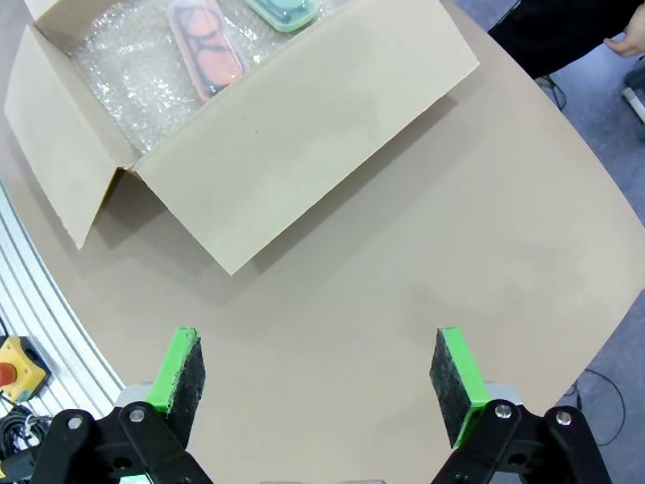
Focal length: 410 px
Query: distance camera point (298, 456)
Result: approximately 39.5 cm
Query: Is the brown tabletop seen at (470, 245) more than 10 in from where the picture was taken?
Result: yep
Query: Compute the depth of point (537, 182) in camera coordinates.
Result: approximately 42.9 cm
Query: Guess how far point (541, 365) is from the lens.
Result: approximately 40.7 cm
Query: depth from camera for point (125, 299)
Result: approximately 40.9 cm
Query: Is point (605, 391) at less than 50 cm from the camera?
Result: nope
